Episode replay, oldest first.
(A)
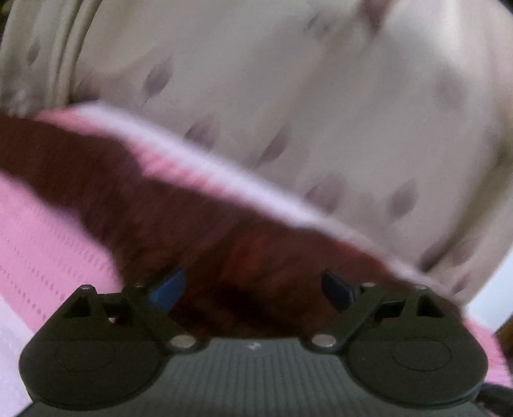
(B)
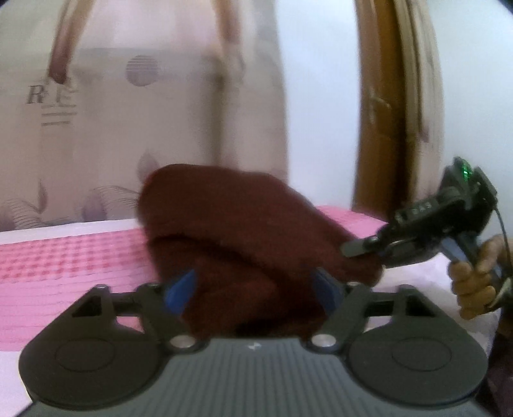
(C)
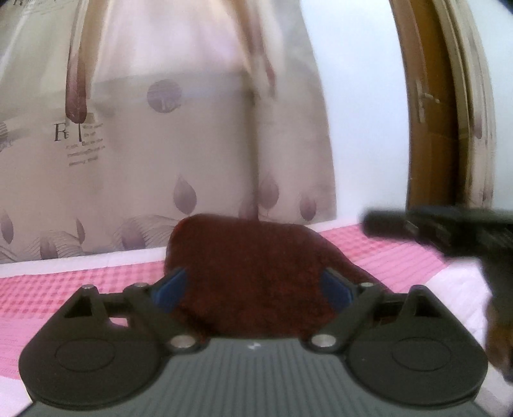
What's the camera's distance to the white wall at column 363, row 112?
approx. 0.622 metres
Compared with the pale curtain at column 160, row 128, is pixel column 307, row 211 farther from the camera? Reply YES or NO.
YES
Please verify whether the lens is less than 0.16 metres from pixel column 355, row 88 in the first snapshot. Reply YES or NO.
NO
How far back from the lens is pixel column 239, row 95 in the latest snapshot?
approx. 0.502 metres
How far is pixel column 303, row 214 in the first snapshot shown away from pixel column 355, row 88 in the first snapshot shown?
approx. 0.230 metres
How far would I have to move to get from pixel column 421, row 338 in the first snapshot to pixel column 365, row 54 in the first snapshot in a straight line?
approx. 0.391 metres
